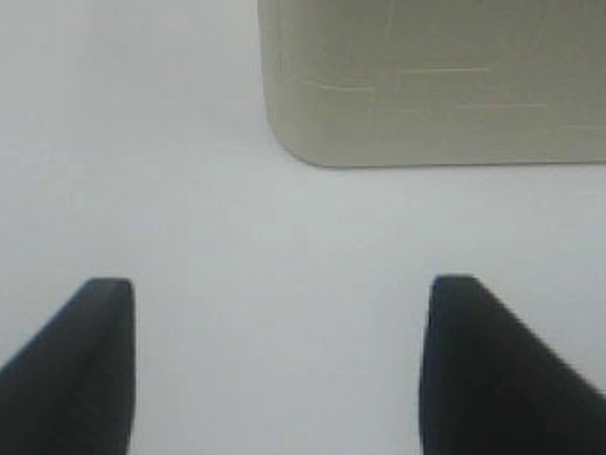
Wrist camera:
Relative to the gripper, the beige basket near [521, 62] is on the right.
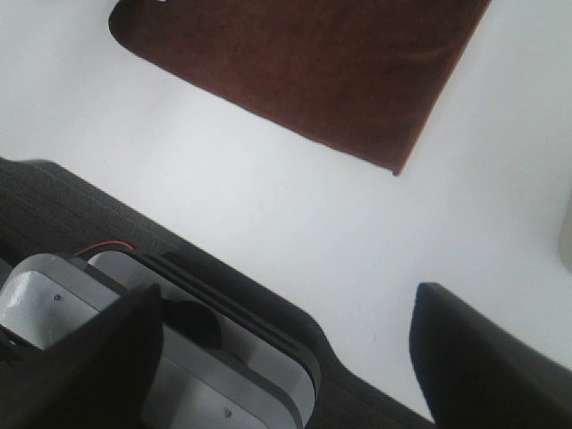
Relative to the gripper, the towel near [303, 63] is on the right.
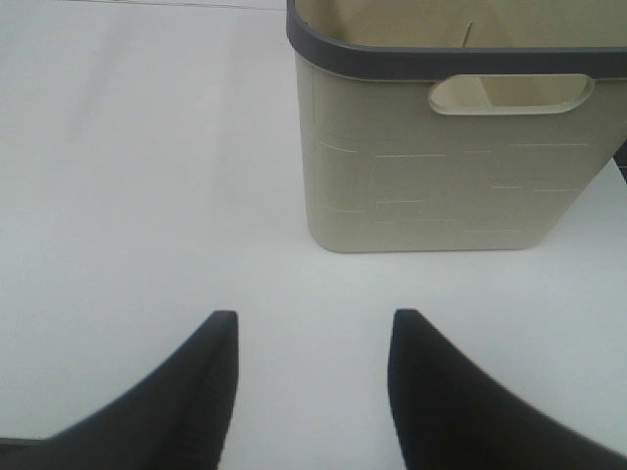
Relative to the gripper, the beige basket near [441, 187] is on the right.
